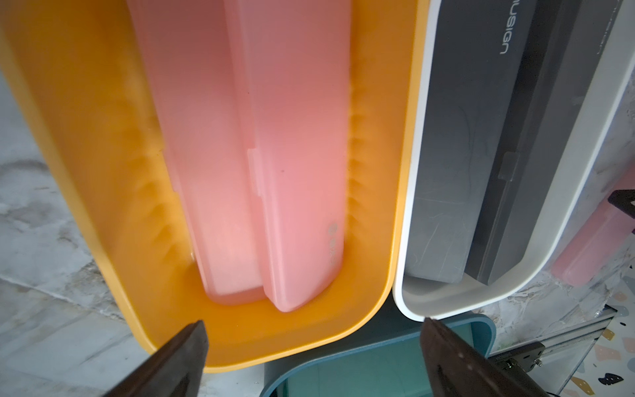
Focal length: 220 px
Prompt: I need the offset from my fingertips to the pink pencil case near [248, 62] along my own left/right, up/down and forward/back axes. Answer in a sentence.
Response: The three-part move needed to put the fingertips on the pink pencil case near [248, 62] is 0.034 m to the left, 0.098 m up and 0.071 m forward.

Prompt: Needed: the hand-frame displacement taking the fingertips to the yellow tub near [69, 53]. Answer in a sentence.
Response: To bring the fingertips to the yellow tub near [69, 53], the gripper must move 0.108 m to the left, 0.101 m up and 0.055 m forward.

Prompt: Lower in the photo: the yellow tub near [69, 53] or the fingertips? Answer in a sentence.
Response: In the photo, the fingertips appear lower than the yellow tub near [69, 53].

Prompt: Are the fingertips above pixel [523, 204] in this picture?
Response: No.

